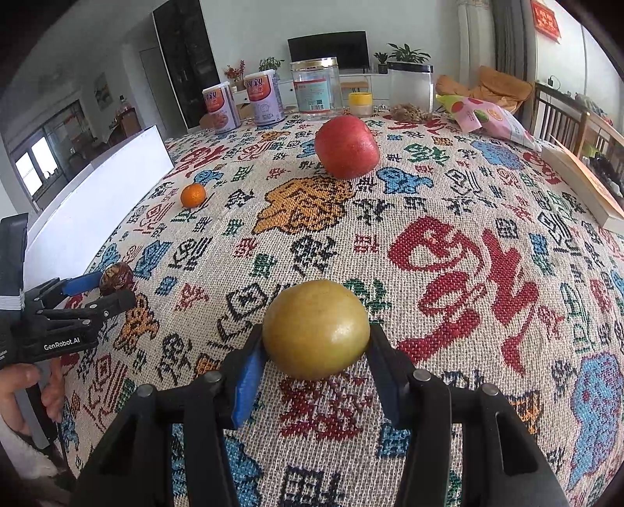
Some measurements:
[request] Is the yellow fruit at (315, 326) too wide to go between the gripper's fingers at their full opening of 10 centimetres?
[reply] No
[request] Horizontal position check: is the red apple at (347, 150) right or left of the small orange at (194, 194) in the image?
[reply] right
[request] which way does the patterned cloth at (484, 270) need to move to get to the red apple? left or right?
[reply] left
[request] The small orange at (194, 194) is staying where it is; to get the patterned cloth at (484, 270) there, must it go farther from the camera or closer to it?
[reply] farther
